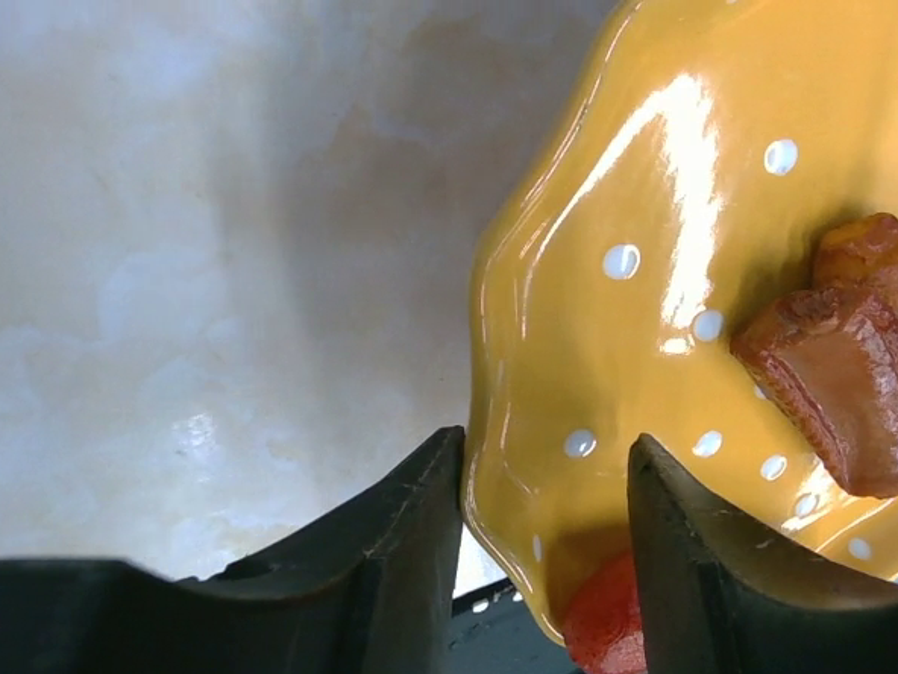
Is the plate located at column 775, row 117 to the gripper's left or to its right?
right
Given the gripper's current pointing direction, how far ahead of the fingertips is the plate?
4.9 cm
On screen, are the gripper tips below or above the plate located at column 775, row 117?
below
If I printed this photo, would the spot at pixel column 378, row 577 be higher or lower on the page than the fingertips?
lower
